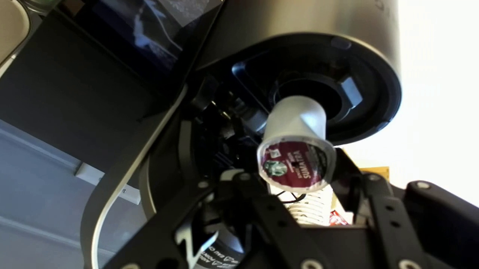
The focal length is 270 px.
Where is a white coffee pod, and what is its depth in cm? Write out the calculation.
Pixel: (293, 164)
Edges: (285, 191), (314, 100)
Span in the image = sqrt((314 - 285)^2 + (191 - 100)^2) = 96 px
True span ≈ 6.0 cm
Depth = focal length * true span / span in the image = 270 * 6.0 / 96 = 16.9 cm
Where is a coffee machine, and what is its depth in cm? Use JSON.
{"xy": [310, 16], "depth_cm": 15.5}
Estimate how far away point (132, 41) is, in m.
0.166
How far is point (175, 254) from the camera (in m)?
0.082
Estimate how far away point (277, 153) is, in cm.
16.1
